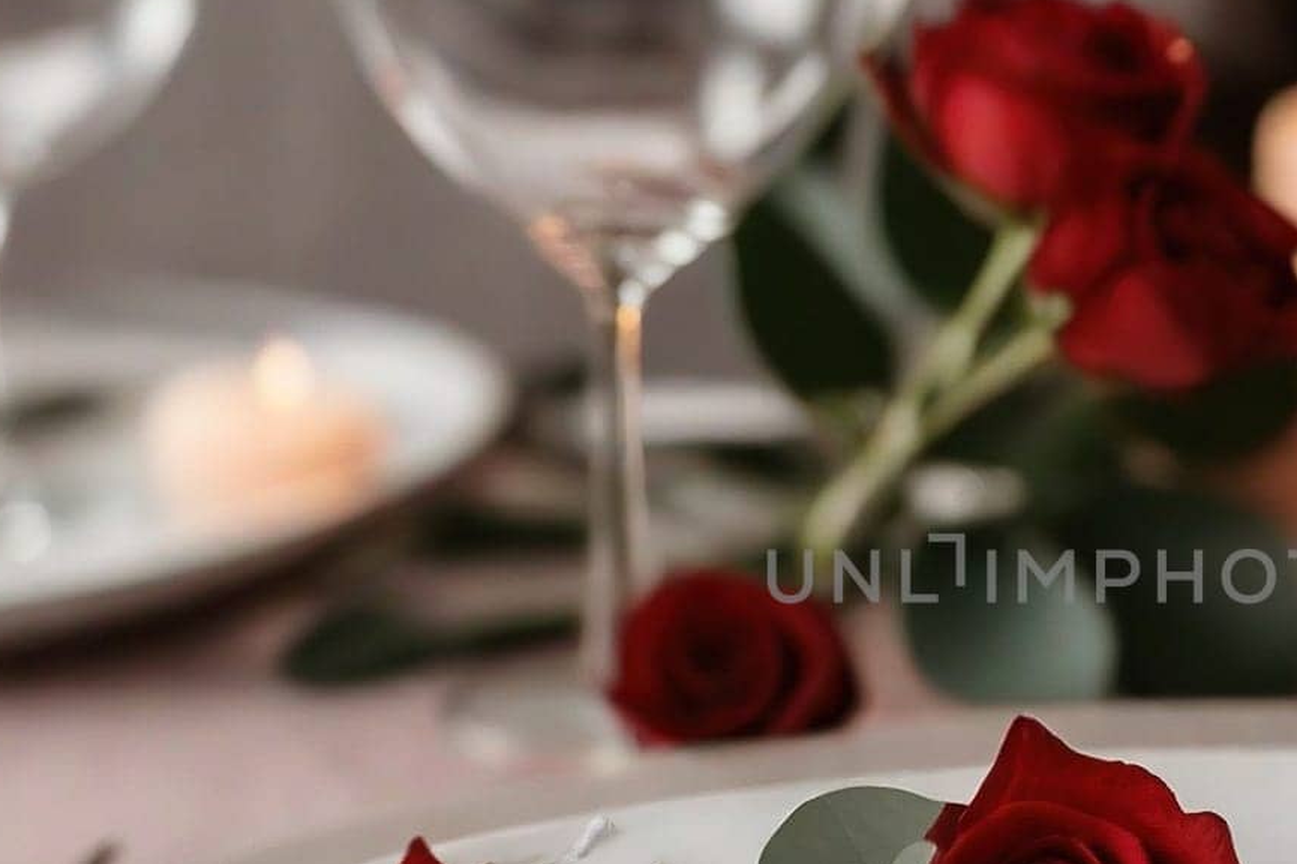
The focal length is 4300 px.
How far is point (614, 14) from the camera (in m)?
0.829
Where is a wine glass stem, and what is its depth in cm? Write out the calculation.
Location: (615, 464)
Edges: (606, 684), (615, 261)
Size in pixels = sqrt((615 - 606)^2 + (684 - 261)^2) = 423 px
Physical size ≈ 8.4 cm
Distance = focal length * physical size / size in pixels = 4300 * 8.4 / 423 = 85.4 cm
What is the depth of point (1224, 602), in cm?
85.7
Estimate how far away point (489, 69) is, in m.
0.821
